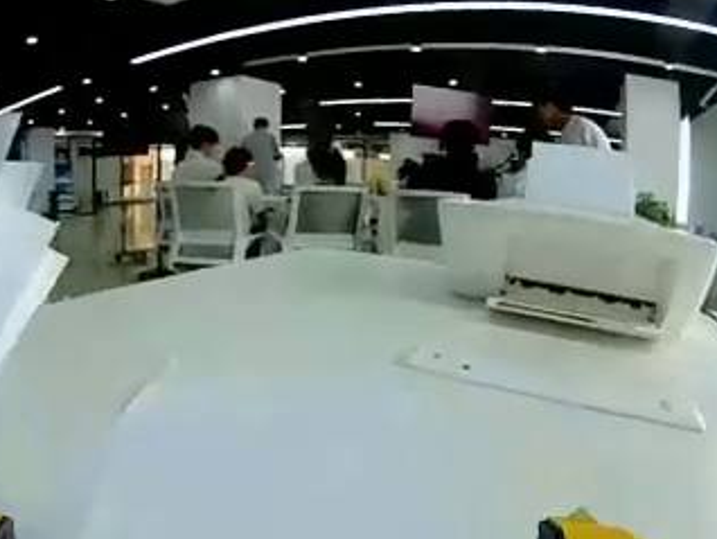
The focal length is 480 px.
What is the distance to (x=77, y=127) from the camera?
14.286 ft

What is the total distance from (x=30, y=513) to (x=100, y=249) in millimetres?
4828

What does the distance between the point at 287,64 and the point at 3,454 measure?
5.771 m

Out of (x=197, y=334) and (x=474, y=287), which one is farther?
(x=474, y=287)

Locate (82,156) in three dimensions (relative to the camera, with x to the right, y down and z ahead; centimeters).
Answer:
(-284.6, -126.3, 430.8)

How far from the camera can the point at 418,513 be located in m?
0.219

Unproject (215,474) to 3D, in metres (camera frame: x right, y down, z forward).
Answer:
(-0.076, 0.112, 0.234)

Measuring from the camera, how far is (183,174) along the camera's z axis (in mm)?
3046

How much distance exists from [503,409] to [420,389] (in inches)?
2.81

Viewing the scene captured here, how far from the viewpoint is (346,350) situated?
1.488ft

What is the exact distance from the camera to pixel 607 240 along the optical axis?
600mm

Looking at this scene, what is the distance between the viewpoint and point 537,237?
25.32 inches

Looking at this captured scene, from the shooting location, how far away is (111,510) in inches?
7.39

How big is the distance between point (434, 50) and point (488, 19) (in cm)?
94.3

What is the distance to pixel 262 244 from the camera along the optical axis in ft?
9.697

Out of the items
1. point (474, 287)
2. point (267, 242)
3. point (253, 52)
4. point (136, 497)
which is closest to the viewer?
point (136, 497)

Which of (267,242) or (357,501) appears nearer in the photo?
(357,501)

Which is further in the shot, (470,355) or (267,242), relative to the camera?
(267,242)

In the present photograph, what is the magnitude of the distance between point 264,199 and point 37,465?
2872 millimetres

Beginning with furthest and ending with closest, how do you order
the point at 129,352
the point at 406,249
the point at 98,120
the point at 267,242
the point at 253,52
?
the point at 253,52 → the point at 98,120 → the point at 267,242 → the point at 406,249 → the point at 129,352

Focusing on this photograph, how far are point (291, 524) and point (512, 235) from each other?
1.787 ft

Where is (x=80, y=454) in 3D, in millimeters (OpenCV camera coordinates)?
(-161, 108, 229)

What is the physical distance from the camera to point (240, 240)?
2.817 meters
